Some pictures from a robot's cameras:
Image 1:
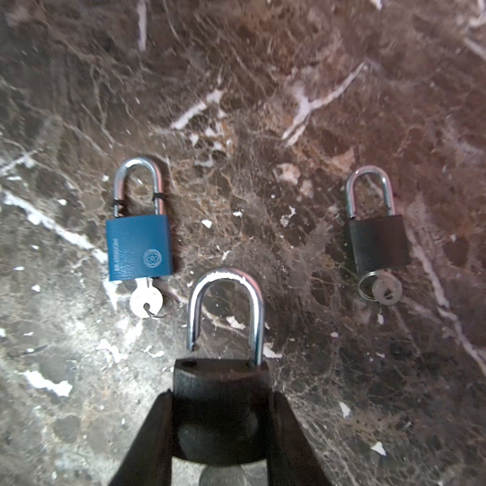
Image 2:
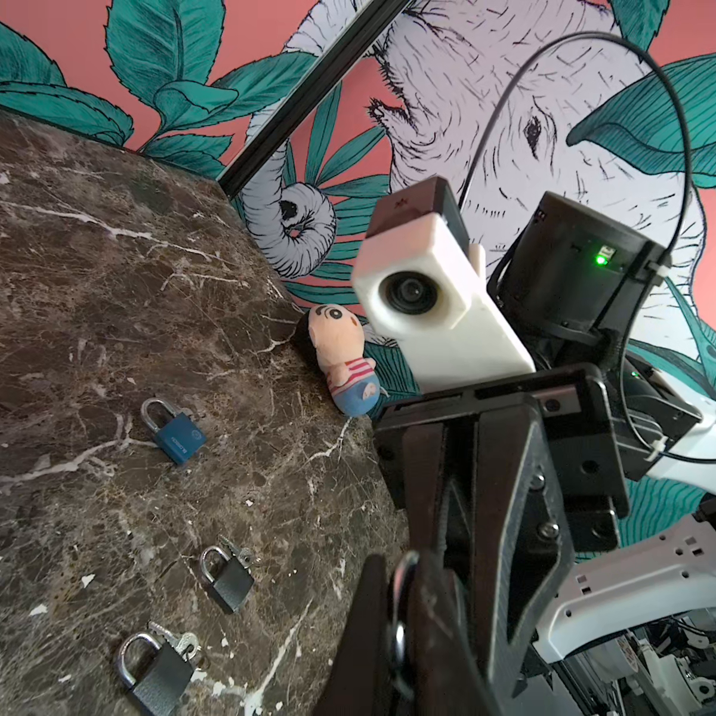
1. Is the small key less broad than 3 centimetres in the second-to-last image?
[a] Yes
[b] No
a
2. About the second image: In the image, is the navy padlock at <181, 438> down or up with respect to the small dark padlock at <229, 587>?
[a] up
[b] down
a
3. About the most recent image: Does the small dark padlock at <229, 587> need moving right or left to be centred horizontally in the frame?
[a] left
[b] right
b
